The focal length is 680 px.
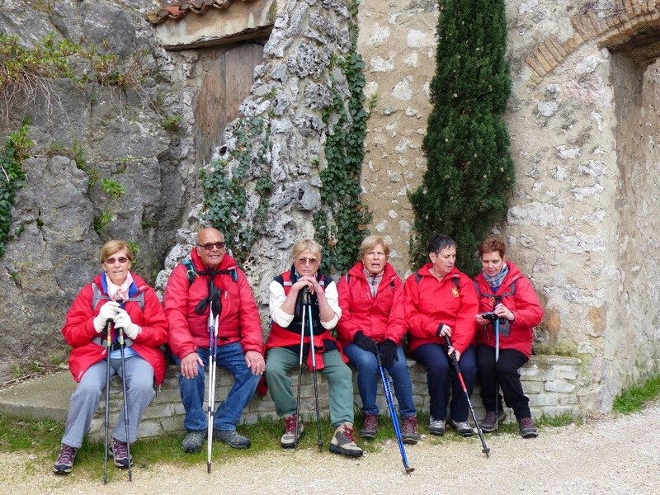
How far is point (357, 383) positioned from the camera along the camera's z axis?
512 centimetres

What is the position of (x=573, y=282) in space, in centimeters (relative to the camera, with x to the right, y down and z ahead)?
(199, 29, 557)

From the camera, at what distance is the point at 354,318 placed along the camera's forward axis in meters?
5.14

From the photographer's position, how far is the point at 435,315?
5176 mm

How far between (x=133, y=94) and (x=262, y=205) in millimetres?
2226

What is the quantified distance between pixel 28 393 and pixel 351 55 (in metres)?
4.11

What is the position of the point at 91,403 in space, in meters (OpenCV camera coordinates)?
(-1.47, 0.96, 4.20)

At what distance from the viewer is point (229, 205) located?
577 cm

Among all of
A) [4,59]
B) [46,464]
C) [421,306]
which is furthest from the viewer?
[4,59]

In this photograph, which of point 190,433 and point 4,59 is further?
point 4,59

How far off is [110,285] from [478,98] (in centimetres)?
334

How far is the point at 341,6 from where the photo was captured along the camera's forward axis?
6473 mm

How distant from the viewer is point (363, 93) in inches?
258

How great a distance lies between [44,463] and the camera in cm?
432

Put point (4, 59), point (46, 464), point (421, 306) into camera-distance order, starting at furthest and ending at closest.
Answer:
point (4, 59) → point (421, 306) → point (46, 464)

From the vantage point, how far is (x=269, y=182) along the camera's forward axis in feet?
19.0

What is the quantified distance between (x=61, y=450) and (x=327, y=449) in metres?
1.69

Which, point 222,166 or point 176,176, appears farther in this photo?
point 176,176

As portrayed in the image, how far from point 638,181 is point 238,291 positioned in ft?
12.3

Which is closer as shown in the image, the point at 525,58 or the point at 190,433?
the point at 190,433

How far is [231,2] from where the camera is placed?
668 centimetres

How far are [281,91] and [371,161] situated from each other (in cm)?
113

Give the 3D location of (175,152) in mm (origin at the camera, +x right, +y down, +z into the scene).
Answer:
(-1619, -997, 7141)
